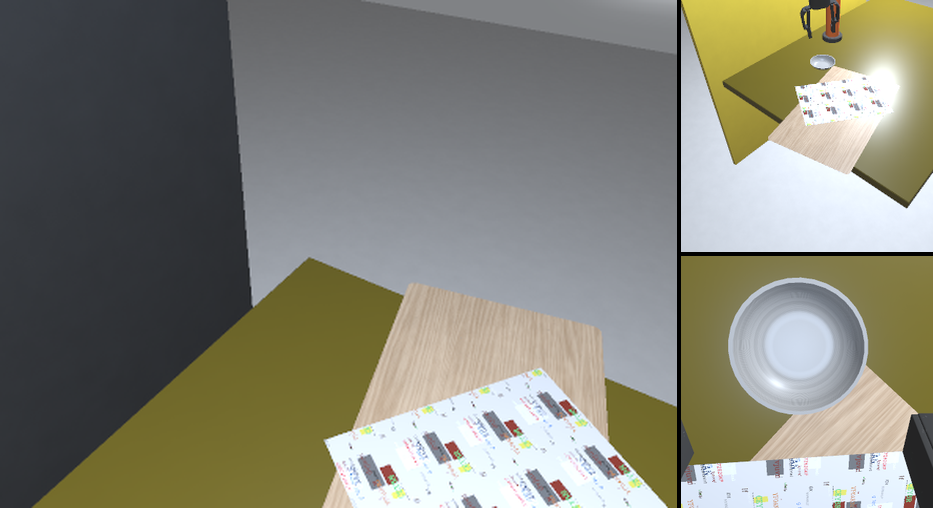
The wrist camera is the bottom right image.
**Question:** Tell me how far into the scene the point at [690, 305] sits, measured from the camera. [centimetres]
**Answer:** 21.4 centimetres

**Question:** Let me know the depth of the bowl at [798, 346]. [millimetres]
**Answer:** 225 millimetres

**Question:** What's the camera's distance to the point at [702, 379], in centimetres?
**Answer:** 23.3 centimetres

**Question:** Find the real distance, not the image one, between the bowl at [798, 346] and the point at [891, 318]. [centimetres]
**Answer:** 7.9 centimetres

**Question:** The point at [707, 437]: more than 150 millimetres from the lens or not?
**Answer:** Yes

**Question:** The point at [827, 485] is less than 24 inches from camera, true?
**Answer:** Yes

